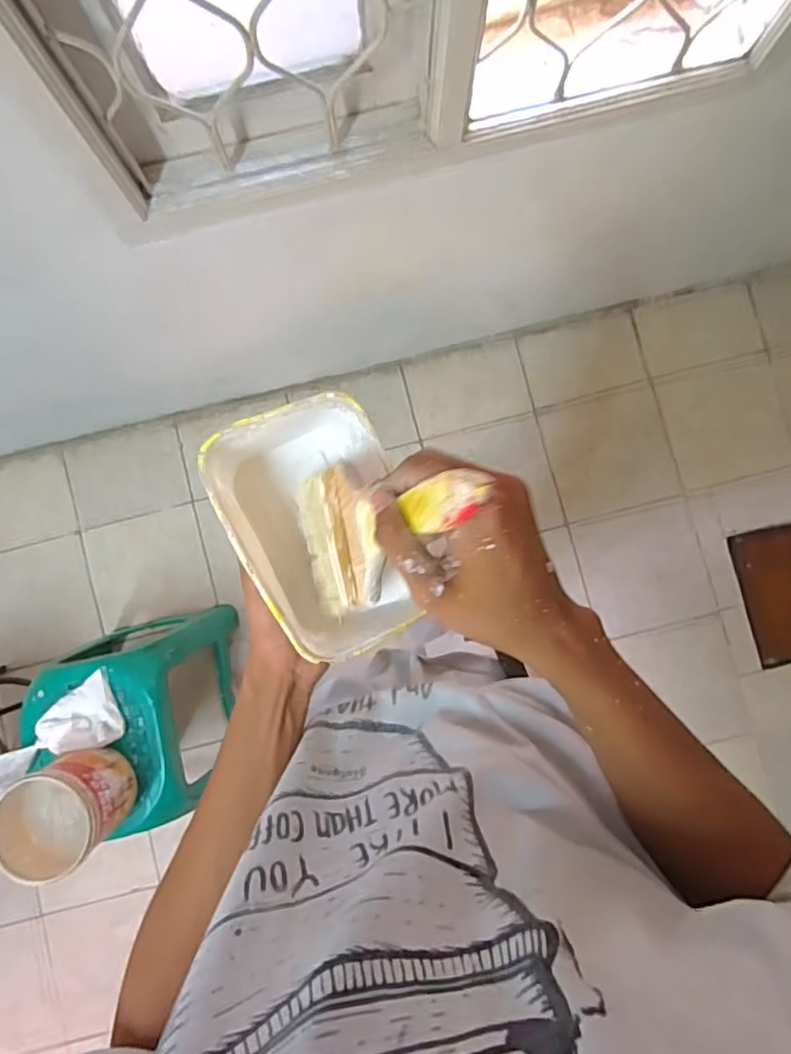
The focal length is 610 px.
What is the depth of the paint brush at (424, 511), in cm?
36.3
